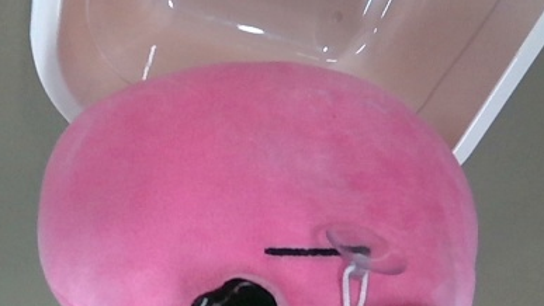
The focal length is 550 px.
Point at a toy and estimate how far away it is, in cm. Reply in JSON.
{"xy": [249, 221], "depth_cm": 18.7}
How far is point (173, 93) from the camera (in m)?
0.217
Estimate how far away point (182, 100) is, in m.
0.214
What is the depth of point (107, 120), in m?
0.212
